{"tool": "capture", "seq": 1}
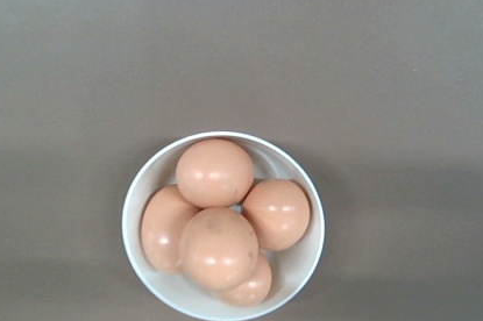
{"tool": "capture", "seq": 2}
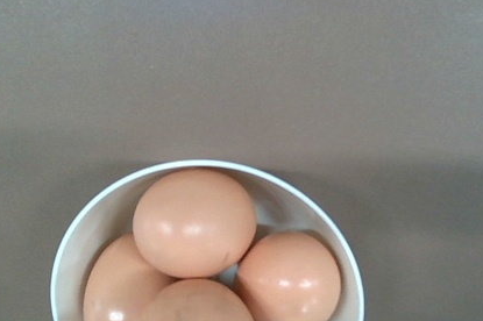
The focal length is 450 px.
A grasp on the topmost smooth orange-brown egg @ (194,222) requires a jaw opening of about 0.043 metres.
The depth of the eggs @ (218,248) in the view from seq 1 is 0.230 metres.
